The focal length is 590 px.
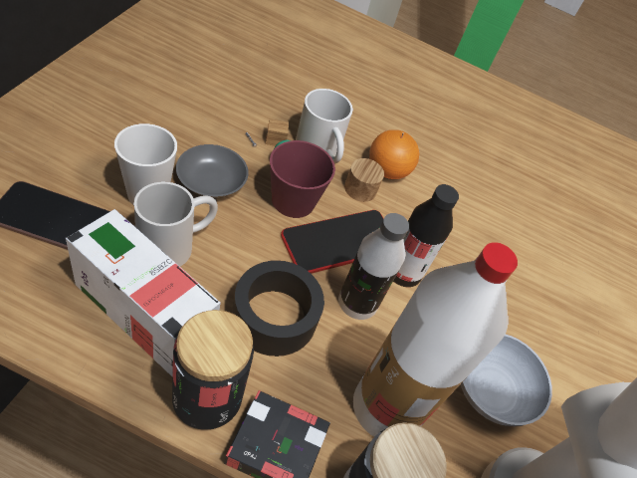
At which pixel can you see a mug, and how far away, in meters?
[322,127], 0.882 meters

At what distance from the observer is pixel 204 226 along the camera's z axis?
78.4 centimetres

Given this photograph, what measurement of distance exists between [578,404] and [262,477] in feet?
1.063

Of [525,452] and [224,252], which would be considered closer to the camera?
[525,452]

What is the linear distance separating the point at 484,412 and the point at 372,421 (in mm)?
135

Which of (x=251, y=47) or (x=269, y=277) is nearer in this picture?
(x=269, y=277)

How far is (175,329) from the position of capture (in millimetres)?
614

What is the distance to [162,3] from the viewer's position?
1.095 metres

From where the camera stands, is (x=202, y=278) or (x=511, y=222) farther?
(x=511, y=222)

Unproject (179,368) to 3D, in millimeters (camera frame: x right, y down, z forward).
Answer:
(-129, 121, 564)

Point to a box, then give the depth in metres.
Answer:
(277,440), 0.632 metres

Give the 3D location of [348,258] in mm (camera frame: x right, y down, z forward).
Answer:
(42, 27, 821)

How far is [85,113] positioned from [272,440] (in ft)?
1.837

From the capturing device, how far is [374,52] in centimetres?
114.5

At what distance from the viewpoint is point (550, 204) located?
98.6 cm

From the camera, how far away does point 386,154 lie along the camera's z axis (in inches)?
35.11

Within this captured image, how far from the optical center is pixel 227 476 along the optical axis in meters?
0.638

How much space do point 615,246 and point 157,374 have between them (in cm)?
74.0

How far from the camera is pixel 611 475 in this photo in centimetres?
47.6

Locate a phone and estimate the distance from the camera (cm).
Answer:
(329, 240), 83.4 cm
